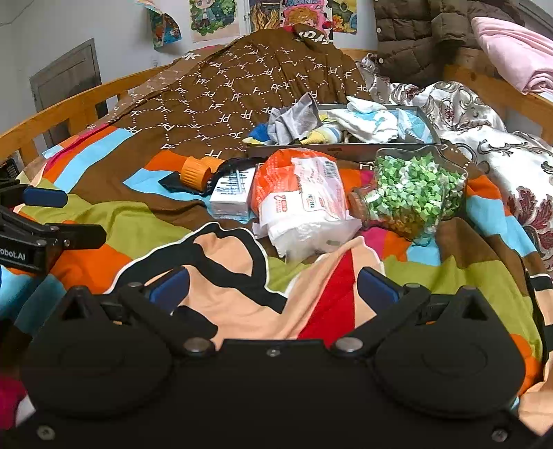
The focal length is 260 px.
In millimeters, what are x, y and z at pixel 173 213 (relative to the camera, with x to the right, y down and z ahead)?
(-152, -17, 347)

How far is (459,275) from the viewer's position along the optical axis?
0.266 metres

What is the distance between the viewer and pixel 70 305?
67 millimetres

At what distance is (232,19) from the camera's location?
3.077ft

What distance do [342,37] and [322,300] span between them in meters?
1.233

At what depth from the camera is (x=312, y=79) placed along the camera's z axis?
2.333 feet

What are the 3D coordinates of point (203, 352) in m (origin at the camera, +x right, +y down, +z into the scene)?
(-0.018, 0.030, 0.055)

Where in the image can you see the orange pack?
(300,193)

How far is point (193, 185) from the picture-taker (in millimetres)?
372

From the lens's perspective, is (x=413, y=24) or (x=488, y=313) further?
(x=413, y=24)

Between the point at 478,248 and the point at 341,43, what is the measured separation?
115.7cm

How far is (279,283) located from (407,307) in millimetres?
208

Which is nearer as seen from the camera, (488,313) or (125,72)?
(488,313)

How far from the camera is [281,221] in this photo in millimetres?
283

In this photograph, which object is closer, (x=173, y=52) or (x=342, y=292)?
(x=342, y=292)

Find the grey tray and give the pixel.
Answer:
(427, 131)

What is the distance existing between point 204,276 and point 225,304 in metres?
0.042

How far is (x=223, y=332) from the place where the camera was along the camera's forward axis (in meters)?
0.241

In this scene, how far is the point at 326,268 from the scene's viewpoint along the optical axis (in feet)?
0.878
